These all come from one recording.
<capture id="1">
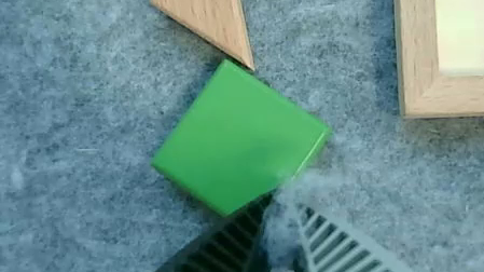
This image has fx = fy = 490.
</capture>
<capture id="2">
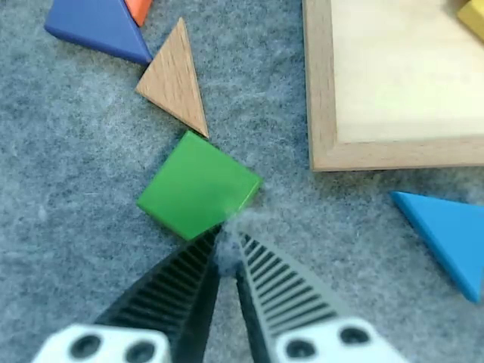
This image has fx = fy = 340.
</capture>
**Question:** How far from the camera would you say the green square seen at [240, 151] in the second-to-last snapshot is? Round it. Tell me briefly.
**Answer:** About 13 cm from the camera.

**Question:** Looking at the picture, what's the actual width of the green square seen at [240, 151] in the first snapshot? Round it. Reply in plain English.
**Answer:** The green square seen at [240, 151] in the first snapshot: about 3 cm.

